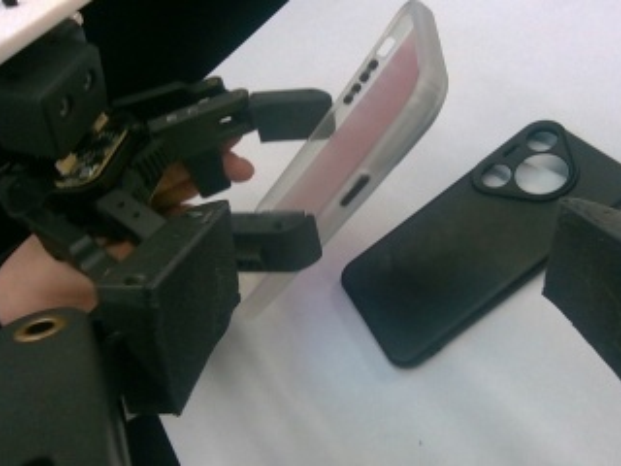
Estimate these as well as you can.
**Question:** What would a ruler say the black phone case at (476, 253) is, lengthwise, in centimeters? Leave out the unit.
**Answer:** 16.0

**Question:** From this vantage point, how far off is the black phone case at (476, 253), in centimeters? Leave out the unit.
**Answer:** 23.2

